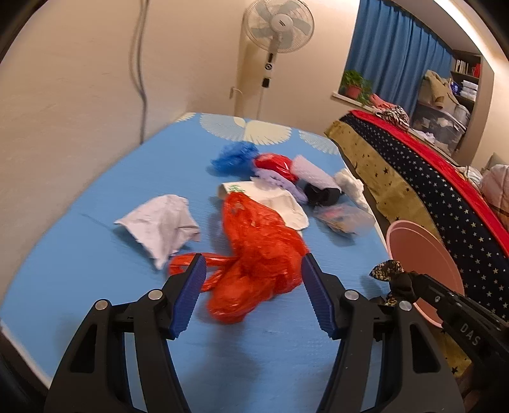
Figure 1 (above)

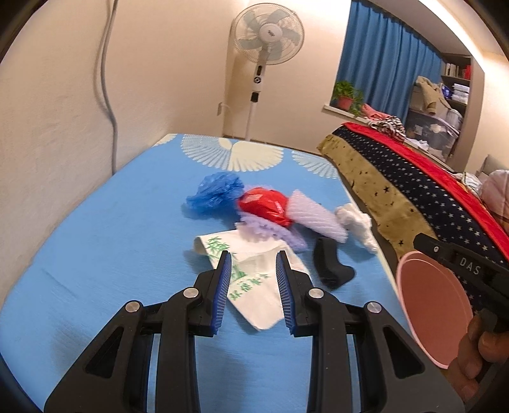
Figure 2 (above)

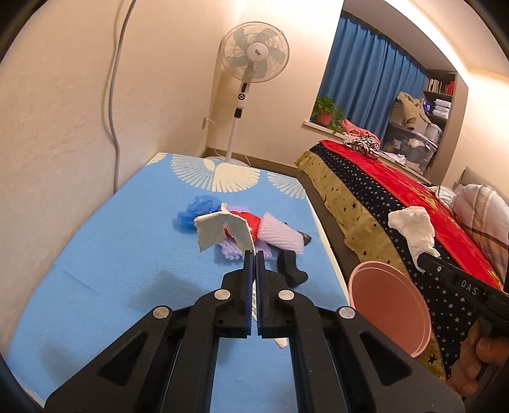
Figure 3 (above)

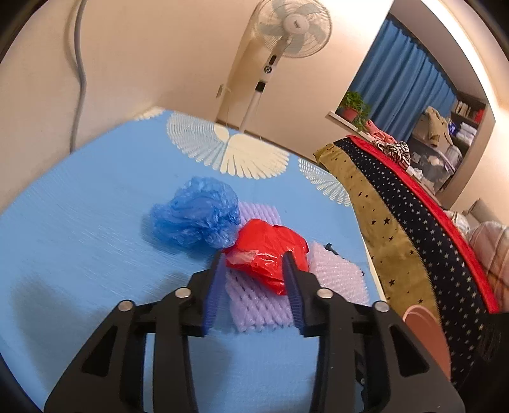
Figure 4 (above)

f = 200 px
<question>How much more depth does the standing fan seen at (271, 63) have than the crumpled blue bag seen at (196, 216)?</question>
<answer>roughly 30 in</answer>
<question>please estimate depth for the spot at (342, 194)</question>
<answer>roughly 15 in</answer>
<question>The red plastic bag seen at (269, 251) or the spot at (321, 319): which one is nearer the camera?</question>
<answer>the spot at (321, 319)</answer>
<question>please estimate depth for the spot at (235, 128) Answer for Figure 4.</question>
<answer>roughly 53 in</answer>
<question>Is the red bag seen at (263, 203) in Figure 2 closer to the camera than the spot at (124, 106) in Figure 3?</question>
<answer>yes</answer>
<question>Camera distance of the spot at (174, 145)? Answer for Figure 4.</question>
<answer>roughly 12 in</answer>
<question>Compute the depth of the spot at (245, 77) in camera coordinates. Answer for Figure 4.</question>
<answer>roughly 45 in</answer>
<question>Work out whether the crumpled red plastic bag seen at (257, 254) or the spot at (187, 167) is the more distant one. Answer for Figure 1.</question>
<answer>the spot at (187, 167)</answer>
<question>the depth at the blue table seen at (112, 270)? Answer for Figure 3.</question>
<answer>roughly 8 in</answer>
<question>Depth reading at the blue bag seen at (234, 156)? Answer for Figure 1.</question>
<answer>roughly 12 in</answer>
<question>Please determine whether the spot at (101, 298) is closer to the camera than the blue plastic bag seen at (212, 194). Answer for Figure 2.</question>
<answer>yes</answer>
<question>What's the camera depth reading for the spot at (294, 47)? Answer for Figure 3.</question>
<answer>roughly 45 in</answer>
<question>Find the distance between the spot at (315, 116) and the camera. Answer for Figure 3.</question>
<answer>roughly 67 in</answer>
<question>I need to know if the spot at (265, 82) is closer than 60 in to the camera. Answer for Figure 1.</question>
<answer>yes</answer>
